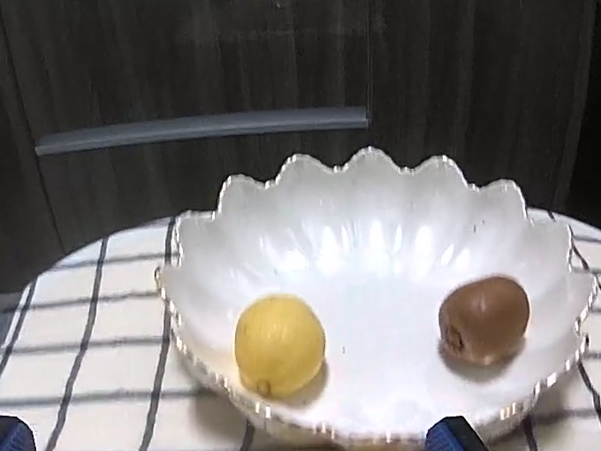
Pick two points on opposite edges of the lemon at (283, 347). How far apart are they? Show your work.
True size: about 5.5 cm
Opposite edges: (232, 347), (325, 347)
Size in pixels = 325 - 232 = 93 px
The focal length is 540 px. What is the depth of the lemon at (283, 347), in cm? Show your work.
Distance from the camera = focal length * true size / size in pixels = 540 * 5.5 / 93 = 31.9 cm
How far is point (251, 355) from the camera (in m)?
0.31
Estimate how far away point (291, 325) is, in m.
0.31
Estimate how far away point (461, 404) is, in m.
0.31
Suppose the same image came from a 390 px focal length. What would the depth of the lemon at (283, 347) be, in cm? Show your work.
Distance from the camera = focal length * true size / size in pixels = 390 * 5.5 / 93 = 23.1 cm
